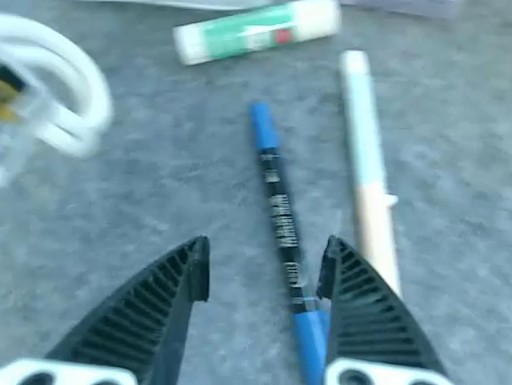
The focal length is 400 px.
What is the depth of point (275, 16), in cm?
20.1
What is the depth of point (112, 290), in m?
0.185
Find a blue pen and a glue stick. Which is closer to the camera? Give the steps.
Blue pen: pixel (310, 318), depth: about 17.0 cm
Glue stick: pixel (308, 19), depth: about 20.3 cm
Compare the depths: 17.0 < 20.3
Answer: blue pen
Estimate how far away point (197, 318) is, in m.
0.180
